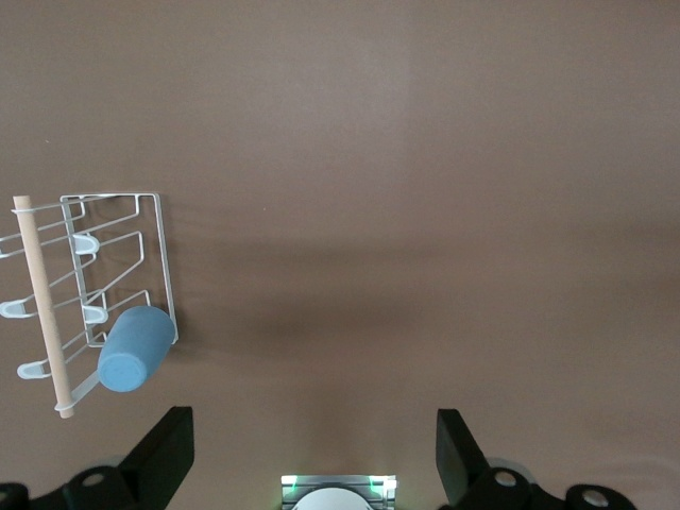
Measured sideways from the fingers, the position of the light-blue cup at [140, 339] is 23.9 cm left.
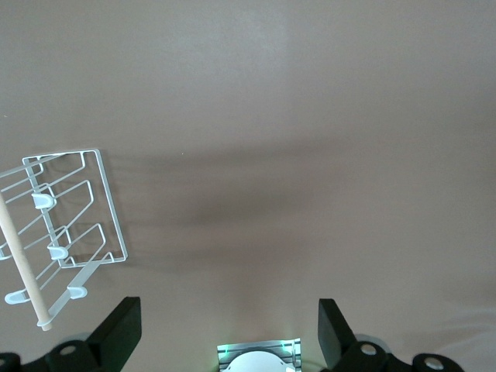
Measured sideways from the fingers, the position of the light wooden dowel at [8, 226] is 31.0 cm left.
